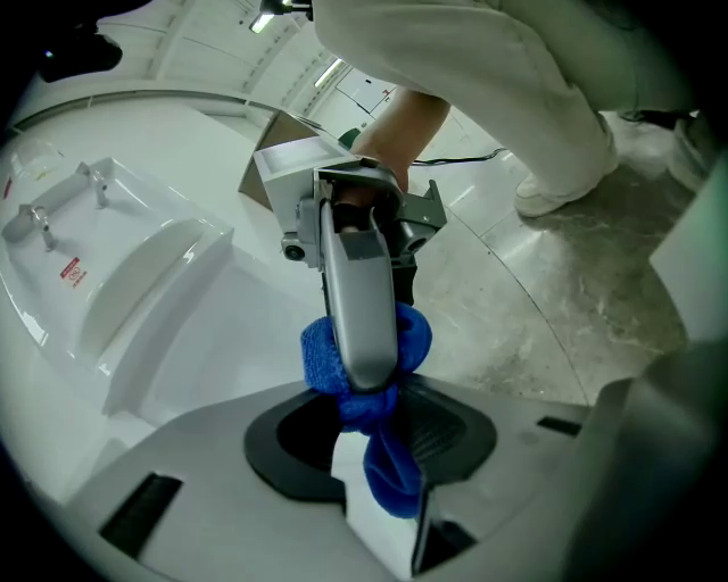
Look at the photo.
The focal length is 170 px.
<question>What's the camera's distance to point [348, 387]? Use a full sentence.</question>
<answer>Measured from the camera, point [348, 387] is 7.2 centimeters away.</answer>
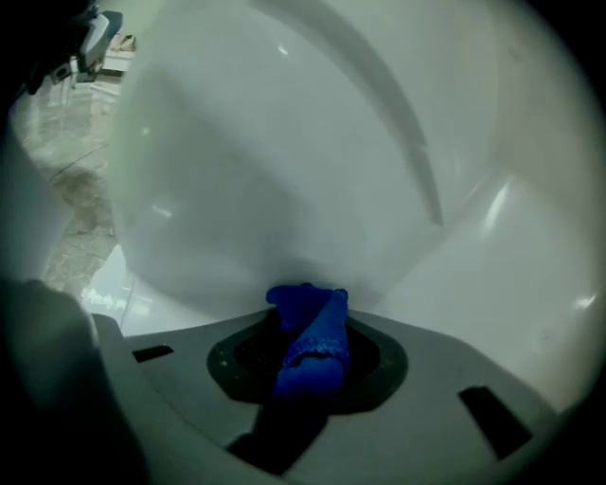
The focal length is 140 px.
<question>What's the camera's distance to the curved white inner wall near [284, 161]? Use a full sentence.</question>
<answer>Measured from the camera, the curved white inner wall near [284, 161] is 8.4 centimeters away.</answer>
